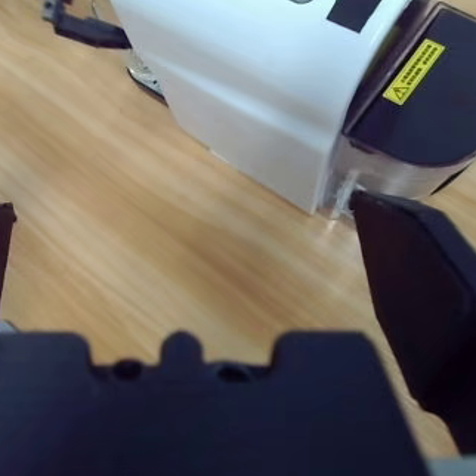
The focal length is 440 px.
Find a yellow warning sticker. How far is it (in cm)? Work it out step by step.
Pixel: (427, 52)
Opposite edges: (391, 101), (435, 43)
Size in pixels = sqrt((435 - 391)^2 + (101 - 43)^2) = 73 px
Actual size: about 4.5 cm
Depth = focal length * actual size / size in pixels = 440 * 4.5 / 73 = 27.1 cm
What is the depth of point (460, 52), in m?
0.26
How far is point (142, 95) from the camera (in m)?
0.50
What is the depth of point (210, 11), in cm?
26.4
